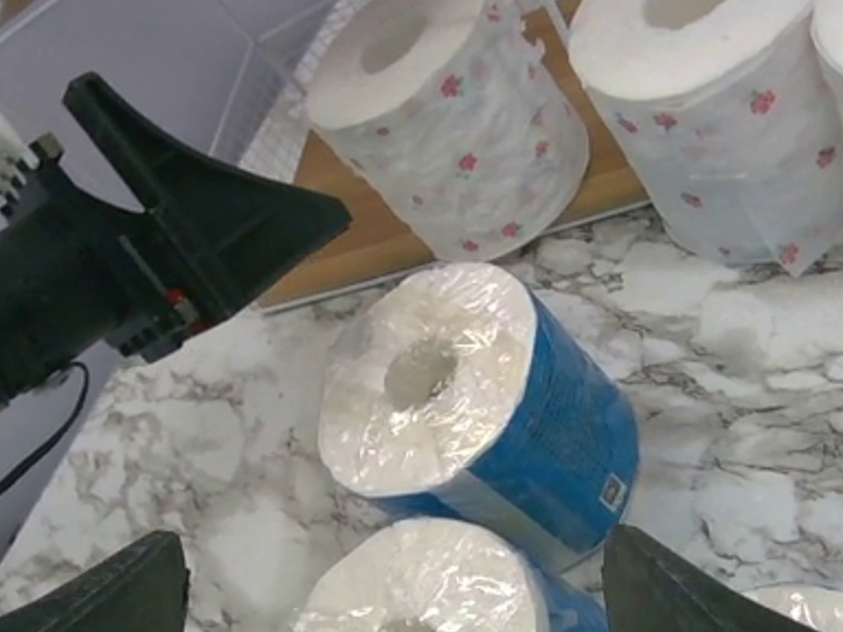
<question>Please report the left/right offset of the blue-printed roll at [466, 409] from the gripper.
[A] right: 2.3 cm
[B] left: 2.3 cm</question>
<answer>[A] right: 2.3 cm</answer>
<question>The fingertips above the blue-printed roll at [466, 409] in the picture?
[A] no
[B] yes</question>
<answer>[A] no</answer>
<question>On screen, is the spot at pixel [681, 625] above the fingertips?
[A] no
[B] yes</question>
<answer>[A] no</answer>
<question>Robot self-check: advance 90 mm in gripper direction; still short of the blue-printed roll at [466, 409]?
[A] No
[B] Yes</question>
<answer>[B] Yes</answer>
